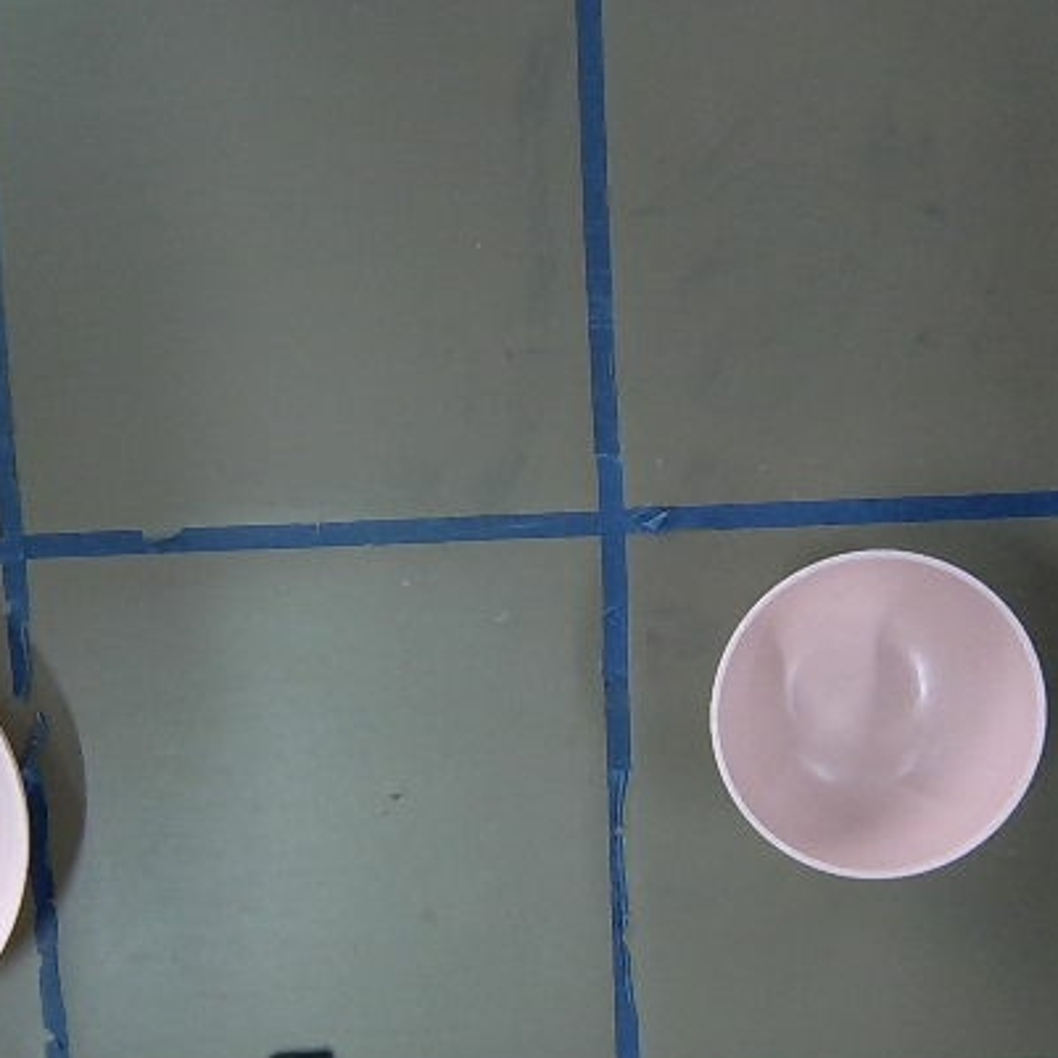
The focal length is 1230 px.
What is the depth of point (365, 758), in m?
0.499
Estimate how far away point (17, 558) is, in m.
0.494
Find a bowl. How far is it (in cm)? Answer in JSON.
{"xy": [879, 692], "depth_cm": 48.6}
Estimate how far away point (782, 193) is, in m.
0.468
